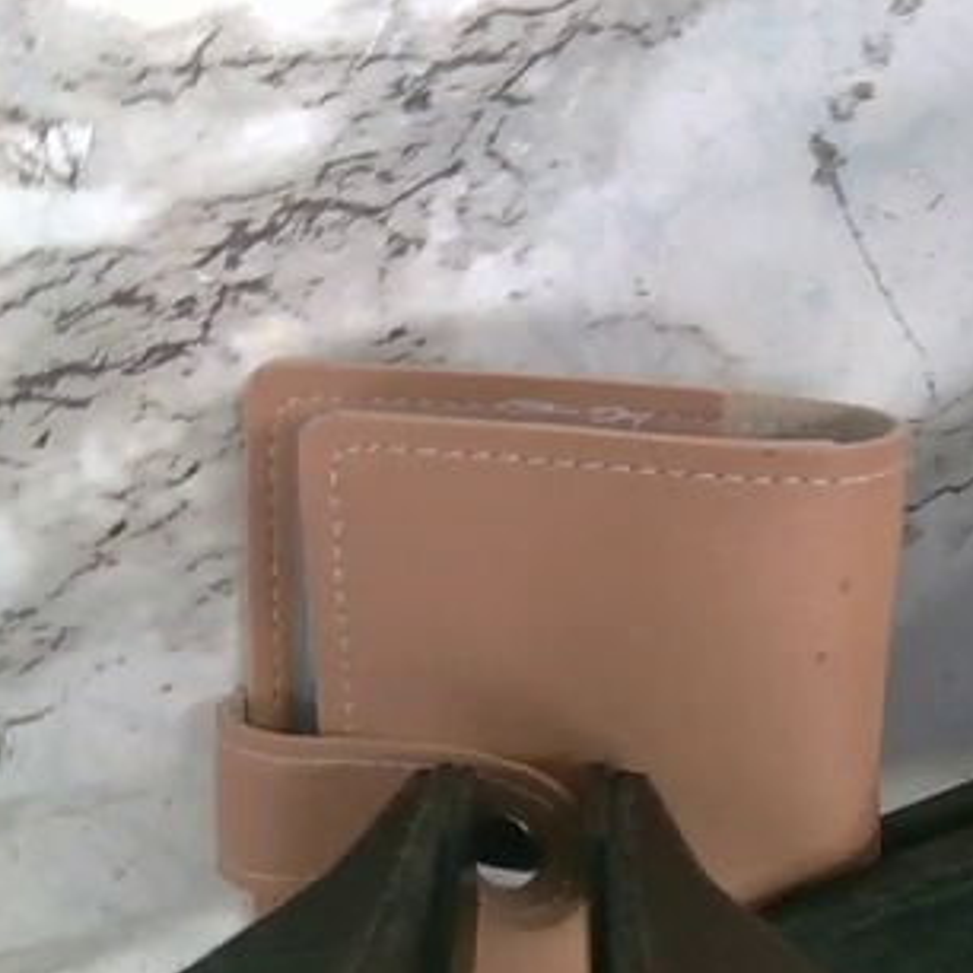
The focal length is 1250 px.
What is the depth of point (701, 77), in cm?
15.9
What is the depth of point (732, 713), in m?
0.144
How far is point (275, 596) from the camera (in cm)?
15.5
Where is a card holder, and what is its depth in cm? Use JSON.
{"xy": [526, 580], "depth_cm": 13.9}
